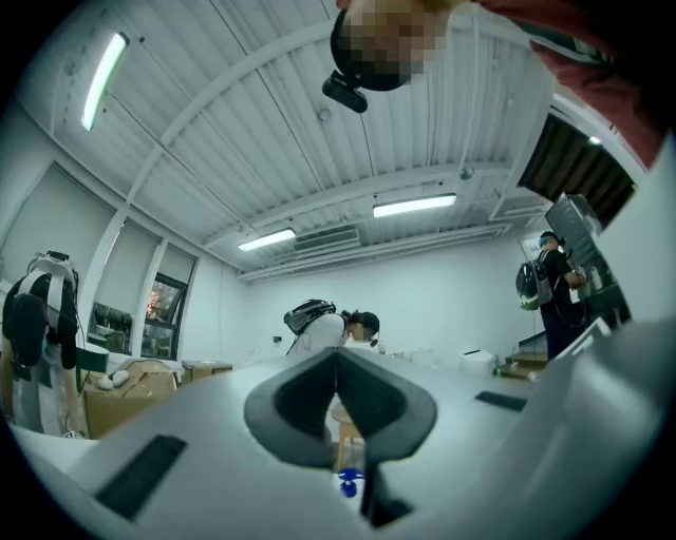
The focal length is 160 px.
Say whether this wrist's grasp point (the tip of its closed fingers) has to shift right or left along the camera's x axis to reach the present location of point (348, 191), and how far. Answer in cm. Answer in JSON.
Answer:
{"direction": "right", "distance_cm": 11.9}

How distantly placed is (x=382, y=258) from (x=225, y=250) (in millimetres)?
3328

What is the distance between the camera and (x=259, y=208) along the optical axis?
2.211 meters

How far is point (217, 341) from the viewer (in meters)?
2.618

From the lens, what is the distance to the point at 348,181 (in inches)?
76.42

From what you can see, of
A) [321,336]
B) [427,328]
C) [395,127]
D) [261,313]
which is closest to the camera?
[321,336]

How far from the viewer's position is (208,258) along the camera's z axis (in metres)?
2.857

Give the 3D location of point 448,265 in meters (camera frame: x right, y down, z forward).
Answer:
(2.129, -0.070, 2.719)

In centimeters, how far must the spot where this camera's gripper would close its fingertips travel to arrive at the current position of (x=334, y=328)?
106.2

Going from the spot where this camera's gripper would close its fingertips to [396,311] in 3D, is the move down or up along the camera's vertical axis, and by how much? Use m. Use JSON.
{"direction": "down", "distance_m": 0.724}

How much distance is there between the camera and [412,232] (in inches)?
117.08

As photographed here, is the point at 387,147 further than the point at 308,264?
No

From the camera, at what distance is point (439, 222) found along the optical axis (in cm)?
266.0

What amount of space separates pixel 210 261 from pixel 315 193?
8.897 feet

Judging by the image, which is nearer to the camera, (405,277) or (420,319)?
(420,319)

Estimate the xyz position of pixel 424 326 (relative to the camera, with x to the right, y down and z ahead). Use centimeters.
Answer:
(150.9, 101.3, 250.8)

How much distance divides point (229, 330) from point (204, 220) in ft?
7.594

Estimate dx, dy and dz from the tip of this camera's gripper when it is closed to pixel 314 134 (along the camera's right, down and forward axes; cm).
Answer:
(-25.1, -144.2, 123.5)

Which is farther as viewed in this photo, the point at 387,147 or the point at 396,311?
the point at 396,311

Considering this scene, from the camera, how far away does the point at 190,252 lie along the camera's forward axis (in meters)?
2.468

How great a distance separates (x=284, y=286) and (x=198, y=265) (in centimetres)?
191.4

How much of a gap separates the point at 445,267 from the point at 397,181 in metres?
1.949

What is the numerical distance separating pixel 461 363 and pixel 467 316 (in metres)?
0.843

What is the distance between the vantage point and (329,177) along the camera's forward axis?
1862 millimetres

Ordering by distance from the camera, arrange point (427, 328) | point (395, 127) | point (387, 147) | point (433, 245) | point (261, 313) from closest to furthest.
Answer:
point (395, 127)
point (387, 147)
point (427, 328)
point (433, 245)
point (261, 313)

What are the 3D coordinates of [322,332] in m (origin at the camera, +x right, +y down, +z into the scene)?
(-0.110, 0.463, 1.101)

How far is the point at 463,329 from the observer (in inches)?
89.33
